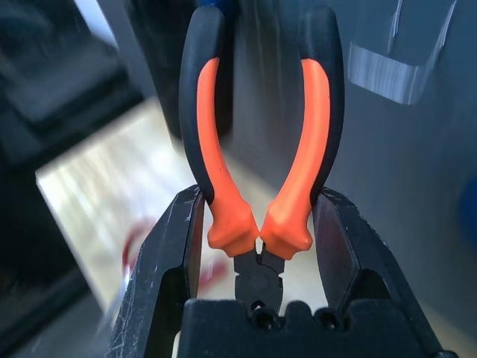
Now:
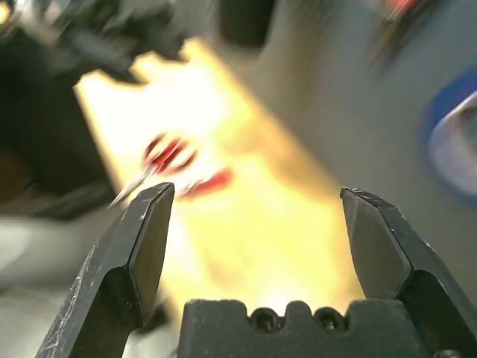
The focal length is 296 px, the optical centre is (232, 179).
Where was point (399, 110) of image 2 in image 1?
[410, 188]
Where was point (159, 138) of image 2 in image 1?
[136, 238]
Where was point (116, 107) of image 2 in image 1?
[81, 209]
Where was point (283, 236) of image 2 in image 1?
hidden
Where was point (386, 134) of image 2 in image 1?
[399, 211]
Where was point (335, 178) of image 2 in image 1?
hidden
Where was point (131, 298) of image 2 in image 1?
on the gripper
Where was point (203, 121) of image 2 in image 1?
hidden
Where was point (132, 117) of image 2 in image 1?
[101, 218]
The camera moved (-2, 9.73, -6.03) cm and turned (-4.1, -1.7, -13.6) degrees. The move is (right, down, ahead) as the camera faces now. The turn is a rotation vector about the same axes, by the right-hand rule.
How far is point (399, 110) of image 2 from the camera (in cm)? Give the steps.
In image 1: (410, 188)
Lens distortion: small
With the camera's turn undone = (410, 188) rotated by (4.1, 1.7, 13.6) degrees = (416, 210)
Shift in y = 210 - 110 = 100 px
Pixels from centre = 210 - 179 = 31 px
Depth = (focal length * move down - pixels from centre * move ahead) / shift = (296 * 9.73 - 31 * (-6.03)) / 100 = (2880.08 - (-186.93)) / 100 = 3067.01 / 100 = 30.7 cm
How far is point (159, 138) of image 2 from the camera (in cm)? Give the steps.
In image 1: (136, 238)
Lens distortion: small
With the camera's turn undone = (136, 238) rotated by (4.1, 1.7, 13.6) degrees = (138, 193)
Shift in y = 193 - 138 = 55 px
Pixels from centre = 193 - 179 = 14 px
Depth = (focal length * move down - pixels from centre * move ahead) / shift = (296 * 9.73 - 14 * (-6.03)) / 55 = (2880.08 - (-84.42)) / 55 = 2964.5 / 55 = 53.9 cm
